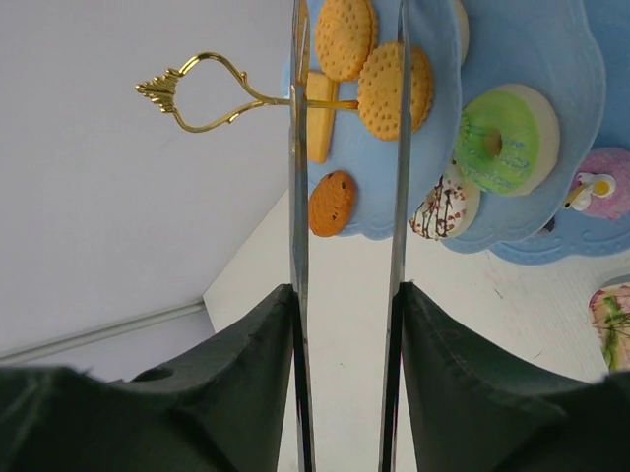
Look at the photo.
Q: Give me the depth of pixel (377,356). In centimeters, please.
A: About 58.7 centimetres.
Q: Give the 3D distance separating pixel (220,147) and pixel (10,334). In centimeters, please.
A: About 59.9 centimetres.
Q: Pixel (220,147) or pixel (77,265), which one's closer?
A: Pixel (220,147).
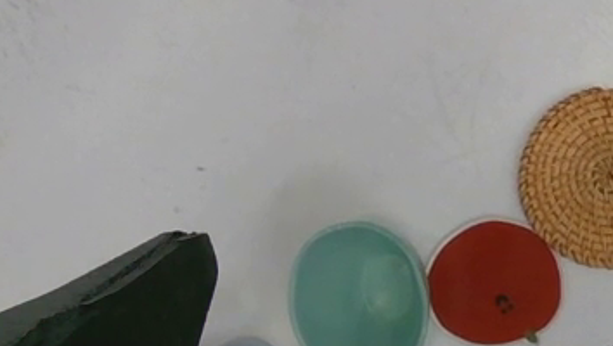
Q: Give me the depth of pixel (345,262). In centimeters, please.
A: About 47.5 centimetres.
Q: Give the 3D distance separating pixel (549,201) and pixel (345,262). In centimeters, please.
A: About 13.2 centimetres.
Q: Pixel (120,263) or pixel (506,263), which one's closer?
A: Pixel (120,263).
